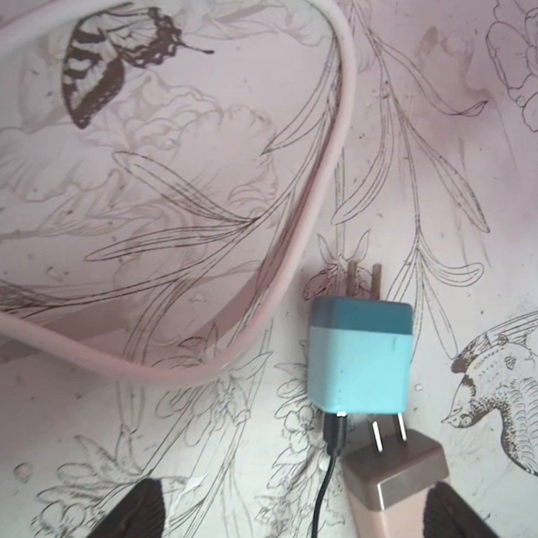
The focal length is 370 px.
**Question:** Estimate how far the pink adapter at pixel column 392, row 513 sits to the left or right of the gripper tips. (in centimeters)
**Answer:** 4 centimeters right

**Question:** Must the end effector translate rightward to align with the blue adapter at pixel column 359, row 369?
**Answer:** yes

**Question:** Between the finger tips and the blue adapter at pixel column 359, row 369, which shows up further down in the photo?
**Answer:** the finger tips

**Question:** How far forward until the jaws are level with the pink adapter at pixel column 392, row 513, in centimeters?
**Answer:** about 4 centimeters

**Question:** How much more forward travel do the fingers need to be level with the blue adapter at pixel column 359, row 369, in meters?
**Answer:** about 0.06 meters

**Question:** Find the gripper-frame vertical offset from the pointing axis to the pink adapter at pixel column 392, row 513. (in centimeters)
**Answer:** 6 centimeters down

